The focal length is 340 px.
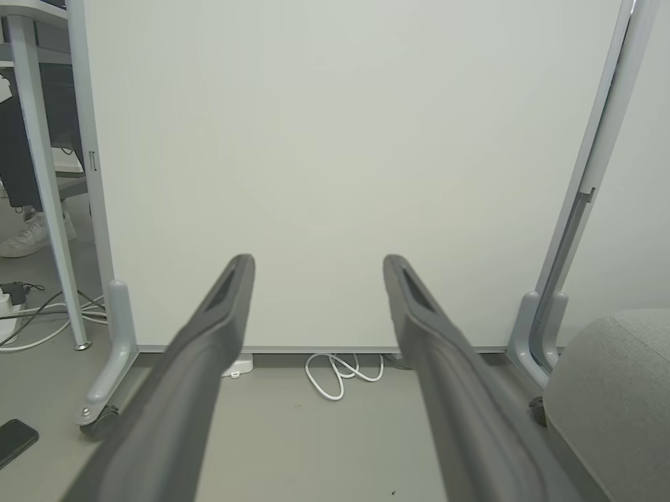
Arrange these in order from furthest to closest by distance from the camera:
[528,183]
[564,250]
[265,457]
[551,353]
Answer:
[551,353], [564,250], [528,183], [265,457]

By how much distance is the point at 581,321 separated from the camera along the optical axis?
0.899m

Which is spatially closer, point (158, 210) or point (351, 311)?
point (158, 210)

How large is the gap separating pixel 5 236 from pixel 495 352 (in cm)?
208.8

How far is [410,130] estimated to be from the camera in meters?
0.663

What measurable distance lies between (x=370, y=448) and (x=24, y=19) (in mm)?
1131

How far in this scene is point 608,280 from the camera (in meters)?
0.855

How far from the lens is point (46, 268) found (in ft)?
4.178

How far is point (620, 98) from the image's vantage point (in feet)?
2.227

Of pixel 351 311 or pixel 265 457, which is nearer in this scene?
pixel 265 457

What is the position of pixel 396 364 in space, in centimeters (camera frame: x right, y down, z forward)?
(16.3, 30.1, 91.2)

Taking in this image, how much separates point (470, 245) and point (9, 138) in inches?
54.98

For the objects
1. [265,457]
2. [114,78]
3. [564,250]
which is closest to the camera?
[114,78]

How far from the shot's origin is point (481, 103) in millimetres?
655

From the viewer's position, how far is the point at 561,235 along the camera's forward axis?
79.3 cm

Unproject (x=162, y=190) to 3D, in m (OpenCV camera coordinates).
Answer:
(-0.338, -0.119, 0.659)

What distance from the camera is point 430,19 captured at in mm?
590

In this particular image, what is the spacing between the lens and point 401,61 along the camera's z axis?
0.612 meters

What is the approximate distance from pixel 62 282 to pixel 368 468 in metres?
0.828

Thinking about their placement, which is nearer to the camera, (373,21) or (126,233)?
(373,21)

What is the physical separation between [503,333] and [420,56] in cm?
69.3

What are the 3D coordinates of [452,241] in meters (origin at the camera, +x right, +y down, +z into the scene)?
(0.265, -0.021, 0.767)

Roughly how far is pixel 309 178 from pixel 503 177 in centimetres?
41.1
